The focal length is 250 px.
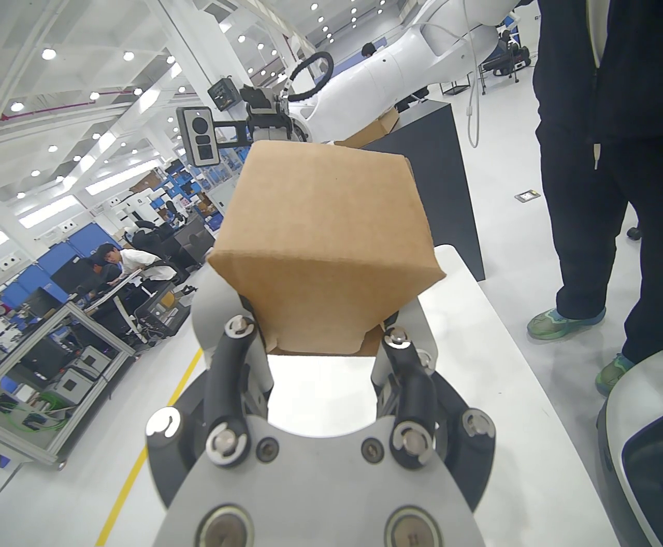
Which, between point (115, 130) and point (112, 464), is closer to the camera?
point (112, 464)

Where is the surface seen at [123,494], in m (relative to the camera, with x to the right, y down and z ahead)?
(-1.242, 1.342, 1.382)

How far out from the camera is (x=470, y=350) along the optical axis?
414mm

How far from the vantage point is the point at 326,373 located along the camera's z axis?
20.69 inches

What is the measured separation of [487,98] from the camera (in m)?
3.799

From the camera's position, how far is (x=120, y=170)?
618.3 cm

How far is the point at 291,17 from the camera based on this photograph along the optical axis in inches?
230.81

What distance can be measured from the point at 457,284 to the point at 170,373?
2.482 meters

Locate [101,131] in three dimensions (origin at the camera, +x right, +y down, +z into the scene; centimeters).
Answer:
(-563.5, -369.6, 585.0)

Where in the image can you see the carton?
(321, 243)

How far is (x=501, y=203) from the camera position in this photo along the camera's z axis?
5.713 feet

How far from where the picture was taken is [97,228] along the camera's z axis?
593.9cm

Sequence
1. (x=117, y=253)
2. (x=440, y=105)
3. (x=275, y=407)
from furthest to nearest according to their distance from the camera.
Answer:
(x=117, y=253) > (x=440, y=105) > (x=275, y=407)

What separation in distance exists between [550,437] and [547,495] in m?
0.067

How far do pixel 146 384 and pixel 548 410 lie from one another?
9.334 feet

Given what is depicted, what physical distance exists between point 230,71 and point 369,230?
26.803 feet

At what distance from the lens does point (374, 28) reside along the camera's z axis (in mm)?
5906

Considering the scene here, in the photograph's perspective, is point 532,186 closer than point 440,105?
No
